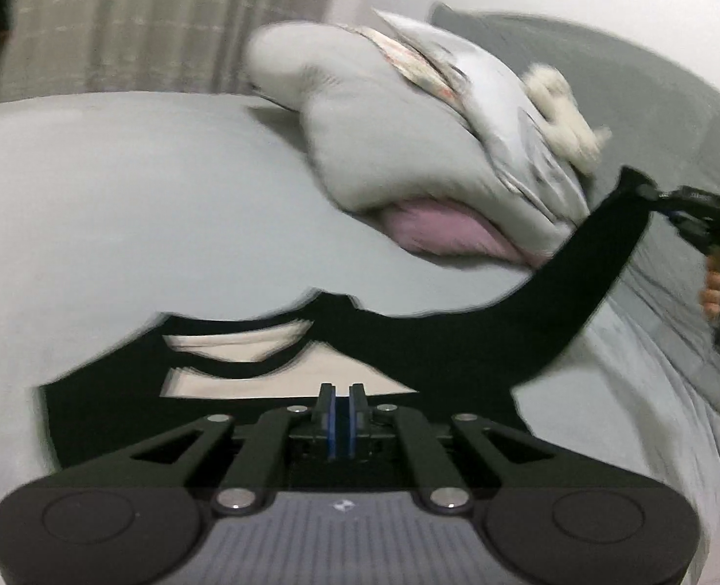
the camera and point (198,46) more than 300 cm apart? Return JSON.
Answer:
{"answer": false}
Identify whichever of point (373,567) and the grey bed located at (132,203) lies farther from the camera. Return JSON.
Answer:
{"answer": "grey bed located at (132,203)"}
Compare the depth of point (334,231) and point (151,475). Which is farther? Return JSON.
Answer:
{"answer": "point (334,231)"}
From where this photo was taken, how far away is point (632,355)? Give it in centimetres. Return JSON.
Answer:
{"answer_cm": 53.0}
